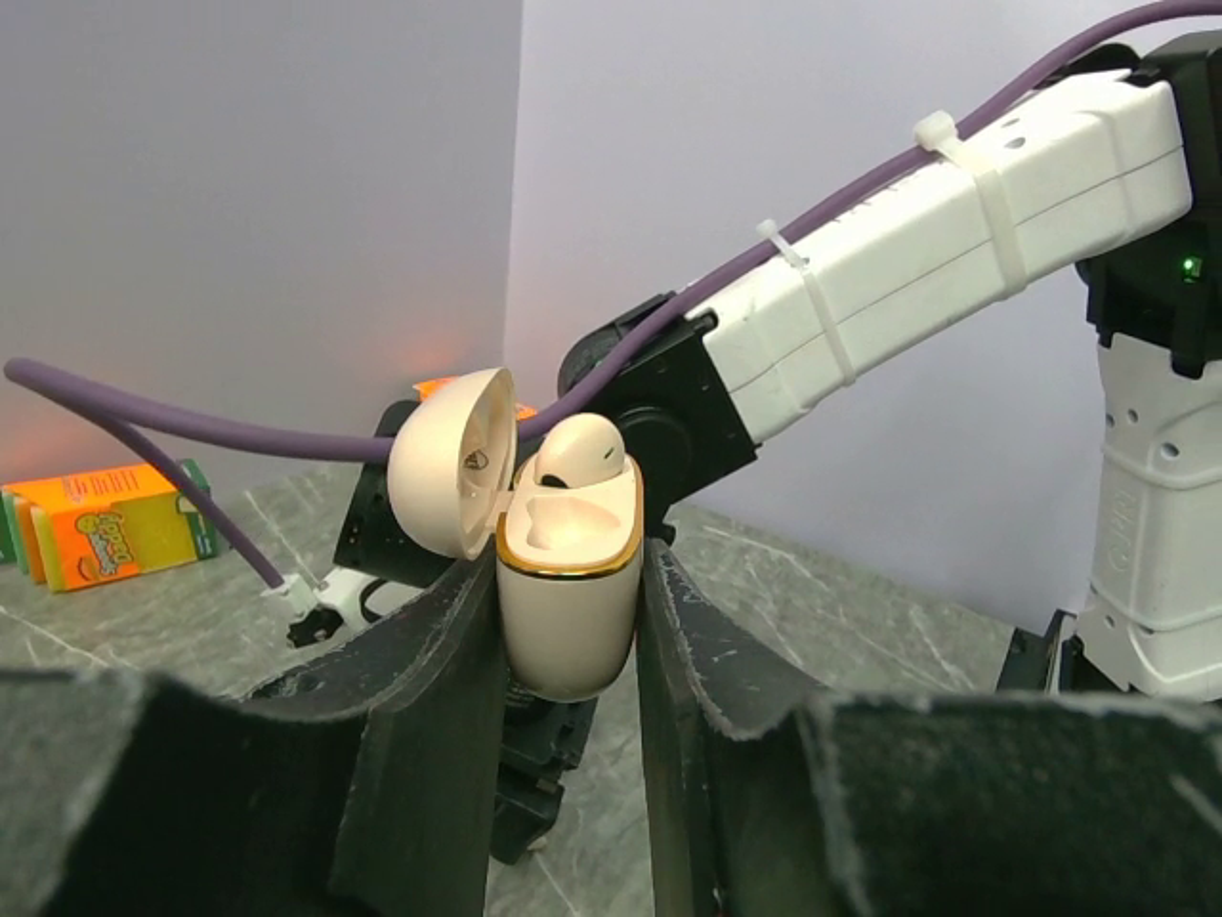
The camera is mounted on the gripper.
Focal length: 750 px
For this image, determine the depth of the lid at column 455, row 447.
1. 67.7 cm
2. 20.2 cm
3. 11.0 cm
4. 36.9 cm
3

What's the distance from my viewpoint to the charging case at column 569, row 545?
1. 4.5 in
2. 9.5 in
1

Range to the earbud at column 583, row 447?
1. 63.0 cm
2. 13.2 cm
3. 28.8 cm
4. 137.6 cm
2

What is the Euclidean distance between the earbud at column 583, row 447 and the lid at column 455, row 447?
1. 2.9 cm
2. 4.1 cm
1

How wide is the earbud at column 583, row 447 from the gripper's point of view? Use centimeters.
1.6 cm

